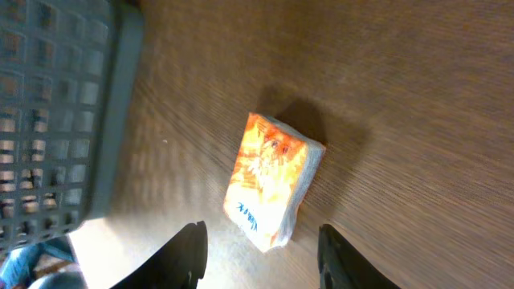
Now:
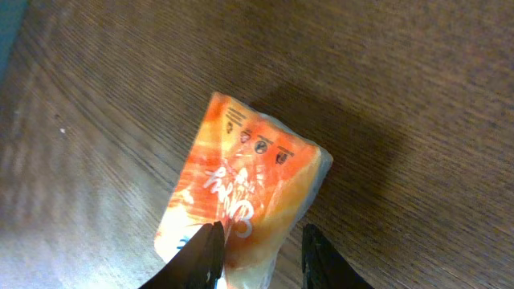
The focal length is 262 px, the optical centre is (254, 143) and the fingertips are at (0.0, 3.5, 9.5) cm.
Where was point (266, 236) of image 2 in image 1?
[281, 196]
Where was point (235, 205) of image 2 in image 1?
[263, 179]
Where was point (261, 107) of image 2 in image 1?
[282, 117]
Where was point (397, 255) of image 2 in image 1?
[369, 208]
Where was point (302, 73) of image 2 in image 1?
[306, 92]
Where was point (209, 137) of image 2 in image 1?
[248, 140]
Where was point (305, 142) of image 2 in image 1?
[298, 140]
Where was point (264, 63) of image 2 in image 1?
[283, 87]
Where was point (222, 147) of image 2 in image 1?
[256, 145]
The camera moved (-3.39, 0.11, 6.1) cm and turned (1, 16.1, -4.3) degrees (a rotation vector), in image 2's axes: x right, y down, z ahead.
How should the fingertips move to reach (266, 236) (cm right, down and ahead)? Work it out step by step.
In image 1: (281, 196)
Lens distortion: small
Corrected for the turn = (281, 196) rotated by (-1, -16.1, 4.3) degrees = (202, 201)
Shift in x = 202 - 266 = -64 px
Pixels from centre = 202 - 254 = -52 px
Depth = (focal length · move right - pixels from centre · move ahead) / shift = (262 · (-3.39) - (-52) · 6.1) / (-64) = (-888.18 - (-317.2)) / (-64) = -570.98 / (-64) = 8.9 cm
Right of the camera = (x - centre x) · depth / focal length = (266 - 254) · 8.9 / 262 = 0.4 cm
Down from the camera = (y - centre y) · depth / focal length = (236 - 143) · 8.9 / 262 = 3.2 cm
From the fingertips = (right, down, depth) - fingertips = (0.4, 3.2, 8.9) - (0.0, 3.5, 9.5) = (0.4, -0.3, -0.6) cm
Between the fingers? yes
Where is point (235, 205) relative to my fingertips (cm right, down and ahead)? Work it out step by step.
In image 1: (263, 179)
Lens distortion: small
Corrected for the turn = (263, 179) rotated by (-1, -16.1, 4.3) degrees = (185, 183)
Shift in x = 185 - 235 = -50 px
Pixels from centre = 185 - 254 = -69 px
Depth = (focal length · move right - pixels from centre · move ahead) / shift = (262 · (-3.39) - (-69) · 6.1) / (-50) = (-888.18 - (-420.9)) / (-50) = -467.28 / (-50) = 9.3 cm
Right of the camera = (x - centre x) · depth / focal length = (235 - 254) · 9.3 / 262 = -0.7 cm
Down from the camera = (y - centre y) · depth / focal length = (205 - 143) · 9.3 / 262 = 2.2 cm
From the fingertips = (right, down, depth) - fingertips = (-0.7, 2.2, 9.3) - (0.0, 3.5, 9.5) = (-0.7, -1.3, -0.2) cm
Between the fingers? maybe
